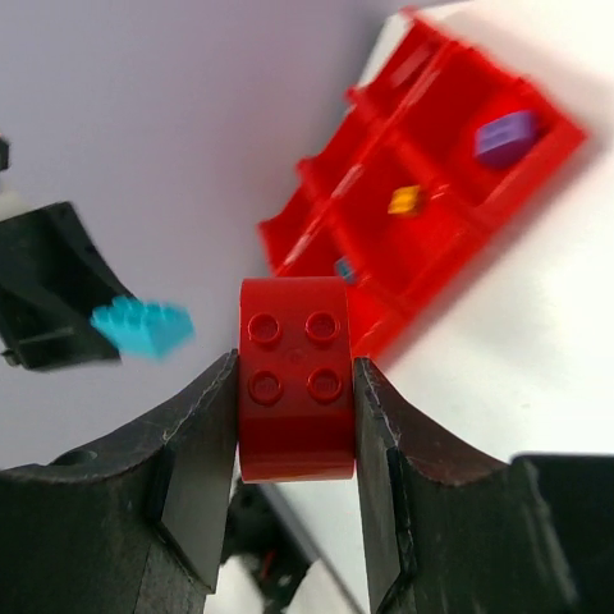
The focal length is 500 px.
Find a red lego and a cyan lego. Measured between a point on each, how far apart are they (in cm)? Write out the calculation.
Red lego: at (296, 397), depth ~ 13.6 cm
Cyan lego: at (145, 329), depth ~ 29.0 cm
Difference in the image plane ~ 9.4 cm
Depth difference = 29.0 - 13.6 = 15.4 cm
Straight-line distance = sqrt(difference in the image plane**2 + depth difference**2) = sqrt(9.4**2 + 15.4**2) = 18.0 cm
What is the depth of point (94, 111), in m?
0.680
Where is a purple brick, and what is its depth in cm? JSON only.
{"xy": [505, 140], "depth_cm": 48.8}
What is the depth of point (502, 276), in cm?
50.0
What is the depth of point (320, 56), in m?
0.802
